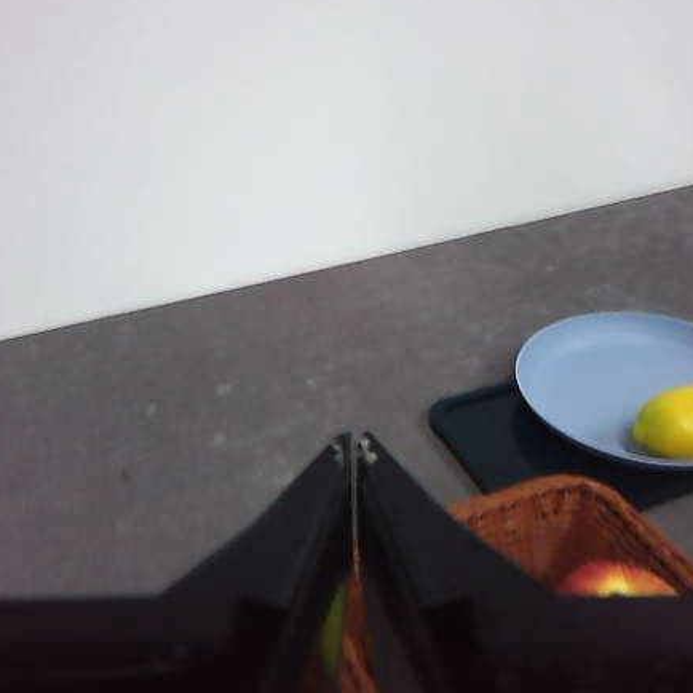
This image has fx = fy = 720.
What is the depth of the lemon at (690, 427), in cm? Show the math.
True span ≈ 5.4 cm
Edge pixels: (690, 385), (690, 459)
Apparent span = 459 - 385 = 74 px
Distance = focal length × true span / apparent span = 720 × 5.4 / 74 = 52.5 cm
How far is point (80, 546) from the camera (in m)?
0.518
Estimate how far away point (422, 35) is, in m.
0.811
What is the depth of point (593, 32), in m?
0.877
